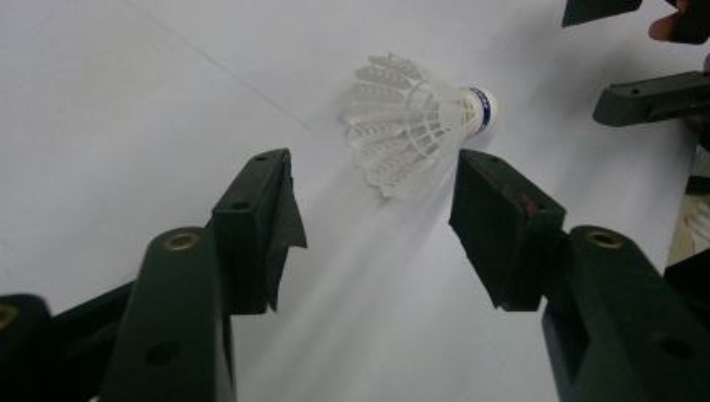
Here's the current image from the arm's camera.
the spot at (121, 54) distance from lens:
7.0in
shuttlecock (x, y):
(414, 126)
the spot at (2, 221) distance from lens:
5.7in
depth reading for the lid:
Can't see any lid
